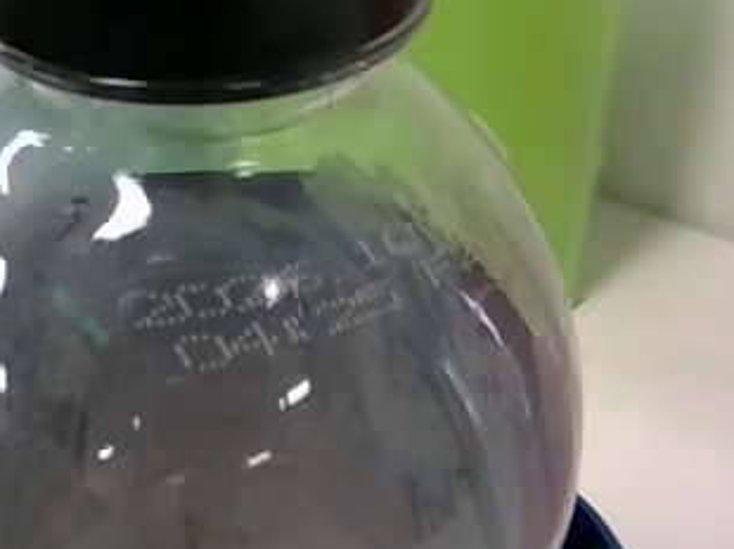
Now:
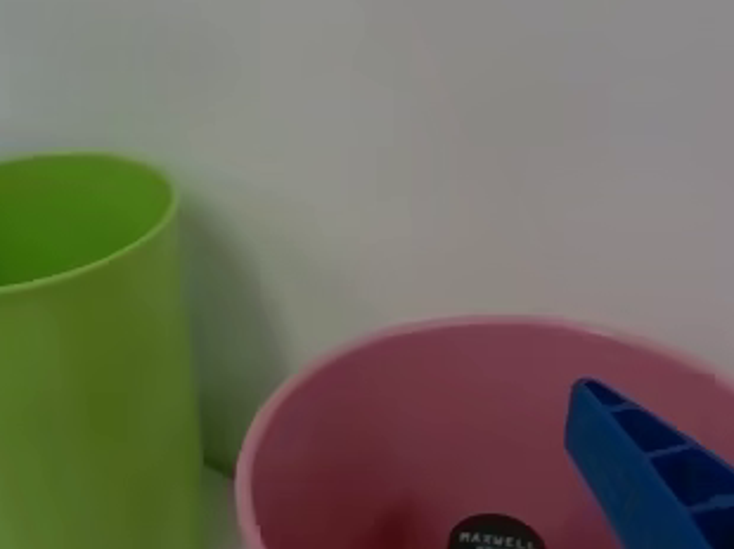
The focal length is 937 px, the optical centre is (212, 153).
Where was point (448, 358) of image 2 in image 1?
out of view
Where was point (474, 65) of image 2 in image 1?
out of view
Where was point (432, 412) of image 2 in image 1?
out of view
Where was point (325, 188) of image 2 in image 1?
out of view
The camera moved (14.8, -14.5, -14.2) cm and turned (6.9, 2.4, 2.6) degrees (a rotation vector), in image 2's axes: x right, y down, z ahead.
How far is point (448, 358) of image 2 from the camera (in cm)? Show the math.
Same point in image 1: out of view, so can't triangulate
Depth ≈ 33.9 cm
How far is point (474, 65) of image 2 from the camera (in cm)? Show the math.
Same point in image 1: out of view, so can't triangulate
Depth ≈ 38.2 cm
